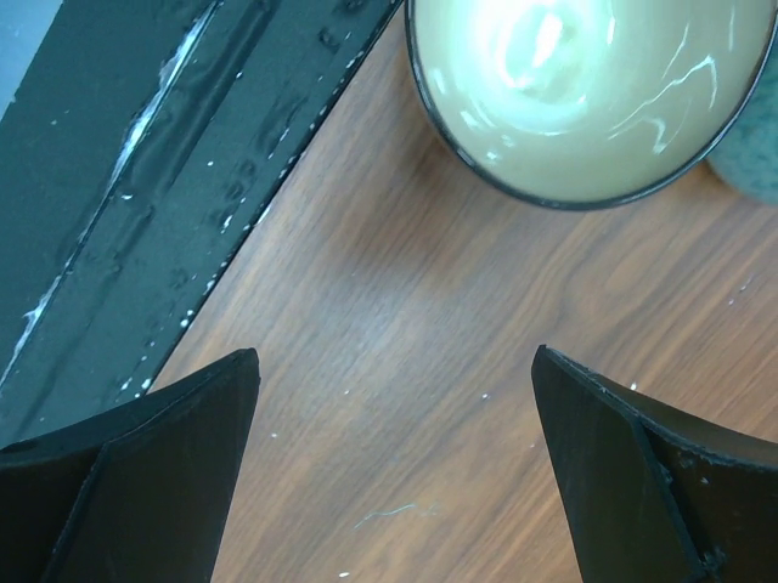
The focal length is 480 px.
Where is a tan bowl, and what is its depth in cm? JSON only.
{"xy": [584, 85], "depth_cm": 21.2}
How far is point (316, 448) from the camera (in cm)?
27.4
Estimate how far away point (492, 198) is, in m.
0.239
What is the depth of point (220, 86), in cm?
21.0
